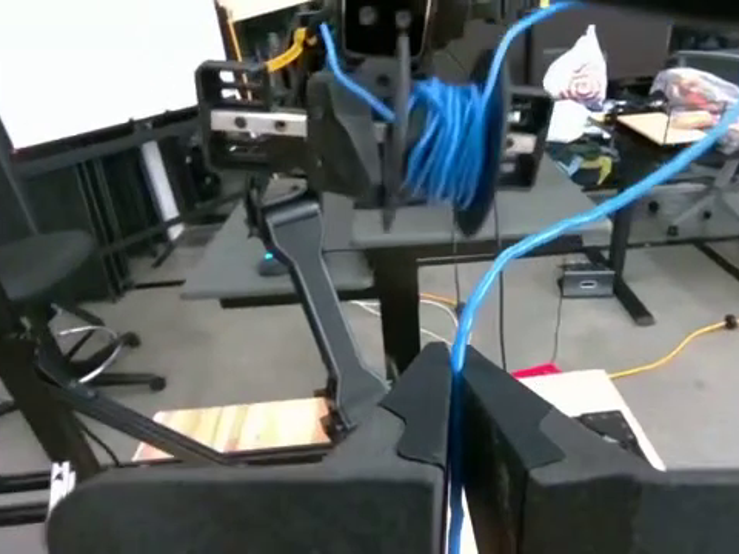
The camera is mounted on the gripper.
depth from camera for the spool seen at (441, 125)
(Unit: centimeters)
That's 17.7 cm.
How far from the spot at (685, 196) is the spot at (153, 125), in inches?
That's roughly 124.3 in.
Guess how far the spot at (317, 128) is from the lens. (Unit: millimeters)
Around 257 mm.
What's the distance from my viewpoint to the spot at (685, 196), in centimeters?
Roughly 296.0 cm from the viewpoint.
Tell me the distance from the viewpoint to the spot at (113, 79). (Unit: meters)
The spot at (113, 79) sits about 2.482 m away.
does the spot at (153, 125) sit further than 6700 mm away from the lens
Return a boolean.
false
